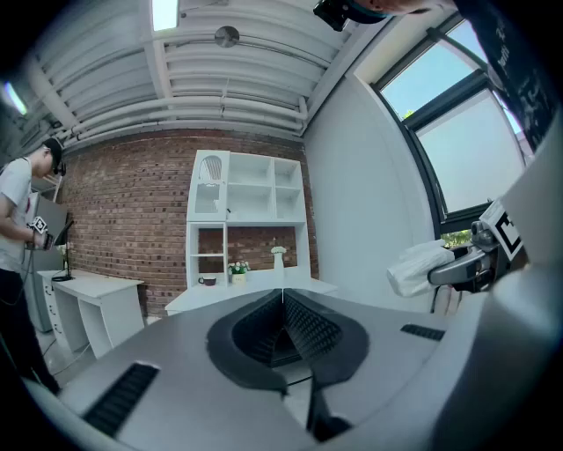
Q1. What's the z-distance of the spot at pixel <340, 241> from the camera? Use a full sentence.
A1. Seen from the camera, the spot at pixel <340, 241> lies at a depth of 122.5 cm.

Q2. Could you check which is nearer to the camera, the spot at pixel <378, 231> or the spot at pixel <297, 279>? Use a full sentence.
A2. For the spot at pixel <378, 231> versus the spot at pixel <297, 279>, closer to the camera is the spot at pixel <378, 231>.

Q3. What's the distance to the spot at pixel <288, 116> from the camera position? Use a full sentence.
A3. The spot at pixel <288, 116> is at a depth of 137.1 cm.

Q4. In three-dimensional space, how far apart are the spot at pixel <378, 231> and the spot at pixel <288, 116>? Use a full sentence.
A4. The spot at pixel <288, 116> lies at a distance from the spot at pixel <378, 231> of about 160.6 cm.

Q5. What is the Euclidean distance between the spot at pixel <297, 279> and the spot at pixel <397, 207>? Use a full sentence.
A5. Taking depth into account, the spot at pixel <297, 279> and the spot at pixel <397, 207> are 94.0 cm apart.

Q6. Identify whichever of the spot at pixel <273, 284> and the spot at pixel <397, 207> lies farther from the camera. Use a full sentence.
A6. Of the spot at pixel <273, 284> and the spot at pixel <397, 207>, the one with the larger depth is the spot at pixel <273, 284>.

